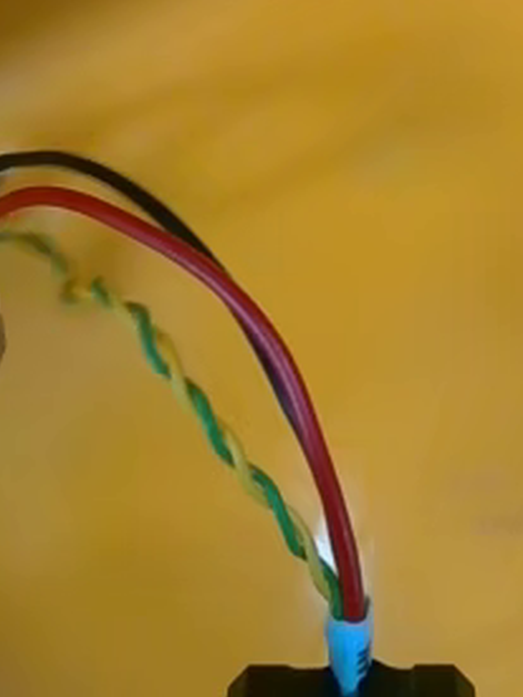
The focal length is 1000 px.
Where along the depth axis is pixel (8,652), counting from the camera, in cm? Tell me briefly.
Answer:
Close to 18.9 cm.
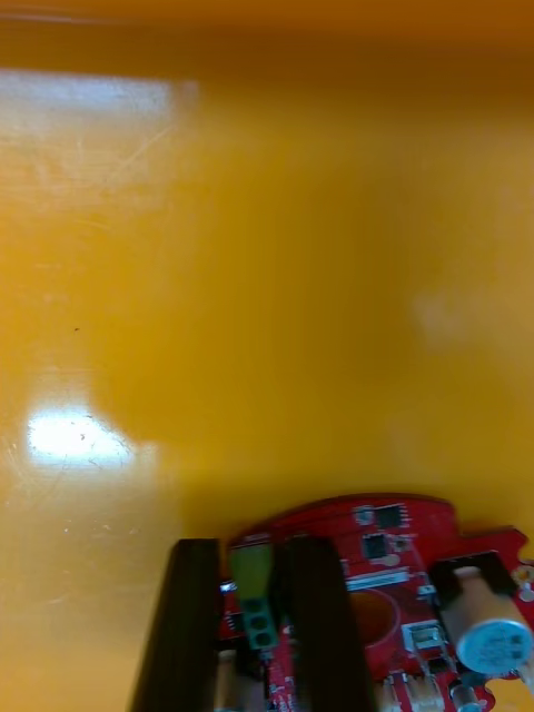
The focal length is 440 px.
Where along the depth axis is pixel (79,396), counting from the camera, in cm? Tell me briefly.
Answer:
Close to 8.6 cm.
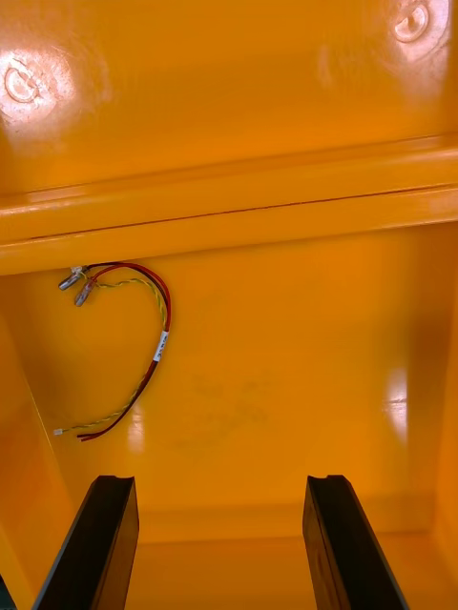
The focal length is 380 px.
Where along the depth axis is pixel (176,170), counting from the camera, in cm? Tell me briefly.
Answer:
Close to 21.9 cm.
